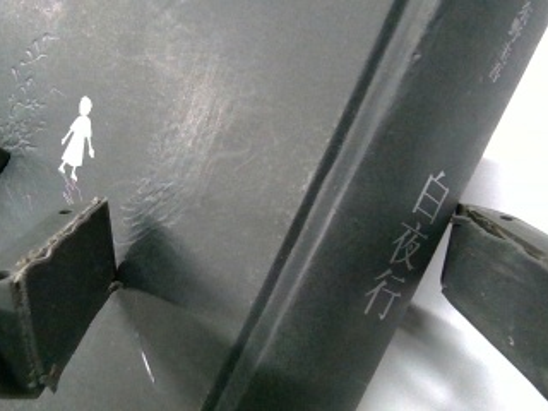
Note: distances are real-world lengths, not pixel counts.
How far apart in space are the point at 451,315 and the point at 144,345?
0.094 m

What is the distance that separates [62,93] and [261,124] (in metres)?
0.078

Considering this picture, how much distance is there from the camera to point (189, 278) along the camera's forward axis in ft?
0.253

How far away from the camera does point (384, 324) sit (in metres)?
0.081

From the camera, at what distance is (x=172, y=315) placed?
0.256ft

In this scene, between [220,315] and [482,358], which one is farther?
[482,358]

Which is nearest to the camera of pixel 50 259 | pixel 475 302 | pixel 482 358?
pixel 50 259

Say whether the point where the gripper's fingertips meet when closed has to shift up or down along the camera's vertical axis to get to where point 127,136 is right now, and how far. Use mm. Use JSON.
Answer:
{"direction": "up", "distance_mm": 26}

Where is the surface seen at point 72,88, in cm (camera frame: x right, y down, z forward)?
(-6.3, -3.7, 11.2)

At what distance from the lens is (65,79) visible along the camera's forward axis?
113mm

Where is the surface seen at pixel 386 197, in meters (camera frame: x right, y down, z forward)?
(0.020, -0.001, 0.070)

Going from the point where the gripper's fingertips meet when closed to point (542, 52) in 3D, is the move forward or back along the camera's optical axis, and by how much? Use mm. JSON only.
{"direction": "forward", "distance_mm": 53}

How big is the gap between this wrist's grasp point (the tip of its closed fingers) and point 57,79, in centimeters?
8.4

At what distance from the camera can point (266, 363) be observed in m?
0.071

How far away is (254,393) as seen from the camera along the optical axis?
0.236ft

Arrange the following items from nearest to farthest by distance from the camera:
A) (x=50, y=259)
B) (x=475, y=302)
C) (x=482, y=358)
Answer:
(x=50, y=259)
(x=475, y=302)
(x=482, y=358)

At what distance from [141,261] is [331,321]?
0.043 m

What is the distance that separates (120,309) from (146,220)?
0.072 feet

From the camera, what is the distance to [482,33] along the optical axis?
6.8 centimetres

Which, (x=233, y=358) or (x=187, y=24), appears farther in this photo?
(x=187, y=24)

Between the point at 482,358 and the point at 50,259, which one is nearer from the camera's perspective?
the point at 50,259

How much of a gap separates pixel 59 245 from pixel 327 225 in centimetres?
4.9

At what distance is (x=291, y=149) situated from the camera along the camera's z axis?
71 mm

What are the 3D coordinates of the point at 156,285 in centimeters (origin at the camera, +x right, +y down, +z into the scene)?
(-2.6, 1.8, 8.0)

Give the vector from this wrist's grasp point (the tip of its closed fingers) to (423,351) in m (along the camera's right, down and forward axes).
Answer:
(0.046, 0.039, 0.006)

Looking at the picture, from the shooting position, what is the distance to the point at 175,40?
0.091 meters
